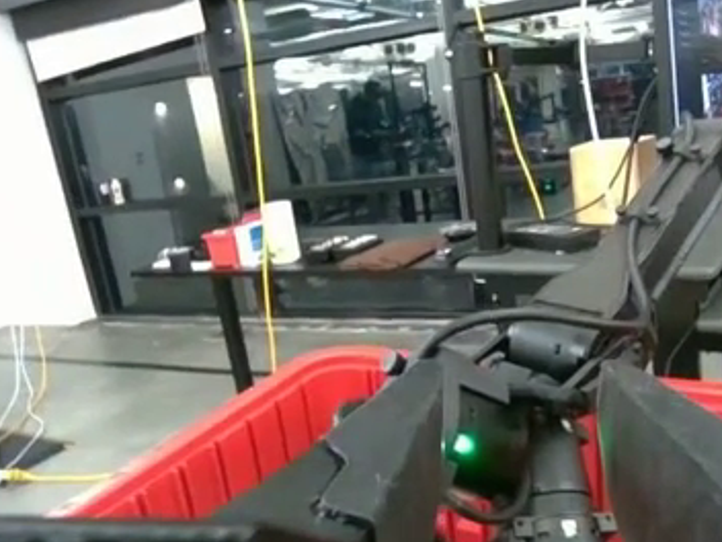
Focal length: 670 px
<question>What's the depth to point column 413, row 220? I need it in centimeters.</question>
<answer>I'd estimate 371.3 centimeters.</answer>
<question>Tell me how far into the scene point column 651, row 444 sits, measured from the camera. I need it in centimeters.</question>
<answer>Point column 651, row 444 sits about 7.7 centimeters away.</answer>
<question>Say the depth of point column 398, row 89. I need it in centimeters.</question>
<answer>Approximately 362.6 centimeters.</answer>
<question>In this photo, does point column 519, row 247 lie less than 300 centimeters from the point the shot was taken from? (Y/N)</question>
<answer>Y</answer>
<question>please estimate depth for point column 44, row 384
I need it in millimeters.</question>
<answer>Somewhere near 3801 millimeters.</answer>
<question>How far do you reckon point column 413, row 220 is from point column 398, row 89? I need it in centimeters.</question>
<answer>The distance is about 71.7 centimeters.</answer>
